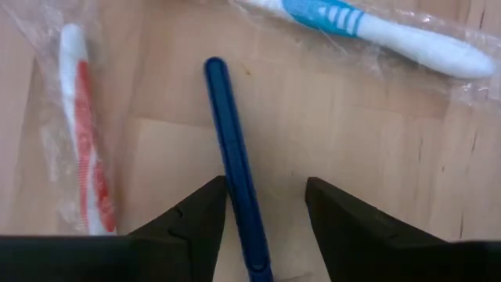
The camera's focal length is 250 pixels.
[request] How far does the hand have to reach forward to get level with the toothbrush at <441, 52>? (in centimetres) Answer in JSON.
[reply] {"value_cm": 0.9}
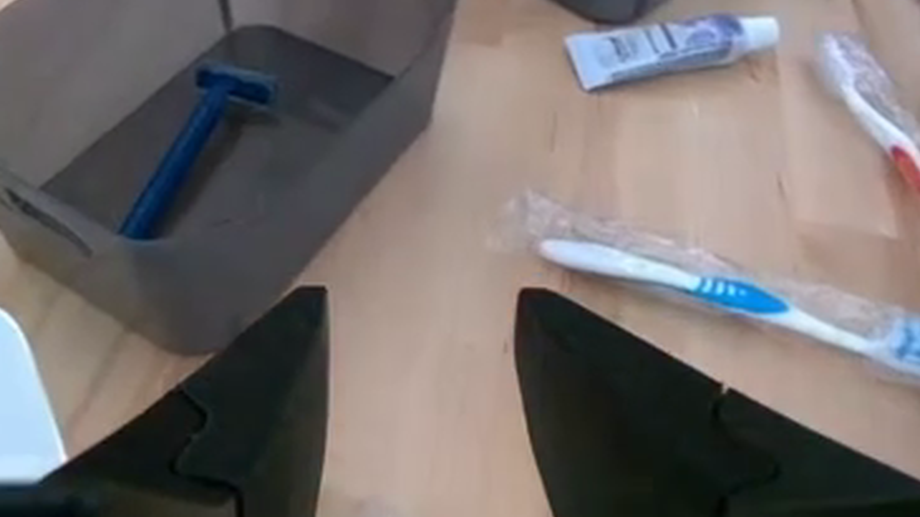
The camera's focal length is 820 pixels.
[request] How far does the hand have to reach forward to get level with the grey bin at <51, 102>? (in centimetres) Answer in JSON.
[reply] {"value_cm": 24.2}
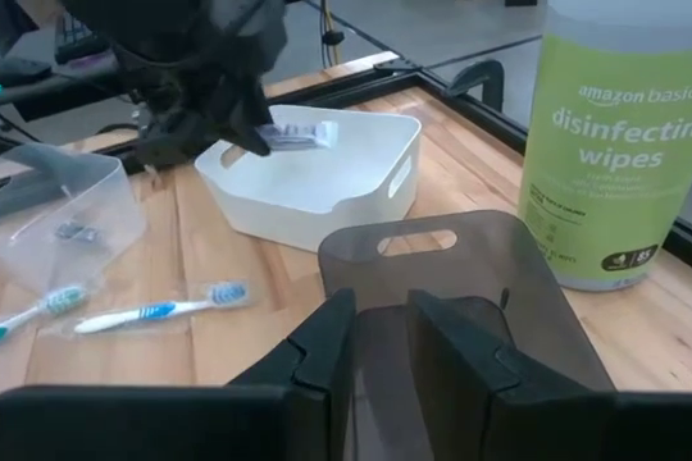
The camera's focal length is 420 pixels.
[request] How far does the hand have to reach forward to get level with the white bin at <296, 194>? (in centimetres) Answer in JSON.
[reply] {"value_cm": 36.2}
